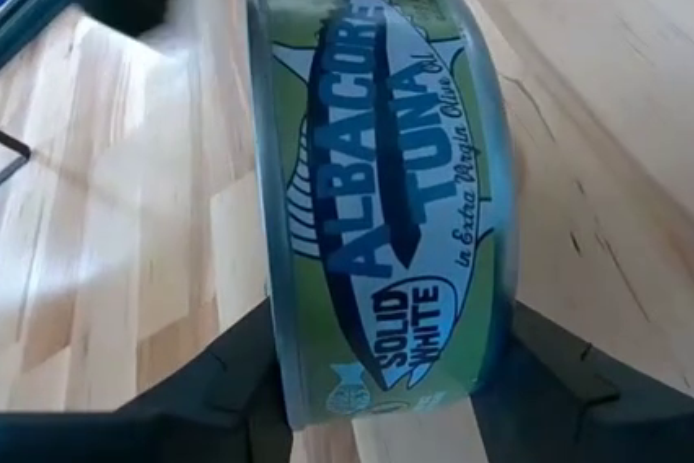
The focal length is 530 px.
> Say whether I should move up or down, in my camera's view, to point at the can at (385, 160).
Direction: up.
> What depth does the camera see the can at (385, 160) at? Measure in cm. Roughly is fine.
I'd estimate 7 centimetres.
